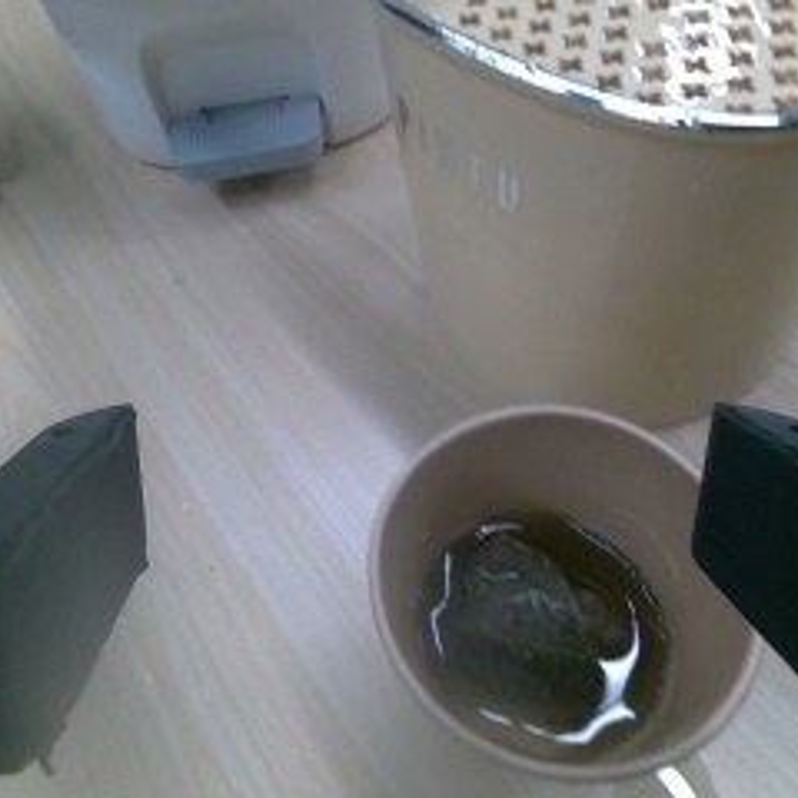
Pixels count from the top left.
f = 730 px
Q: Can you tell whether the tea bag at pixel (x=530, y=630) is broader than 20 millimetres?
A. Yes
B. No
A: A.
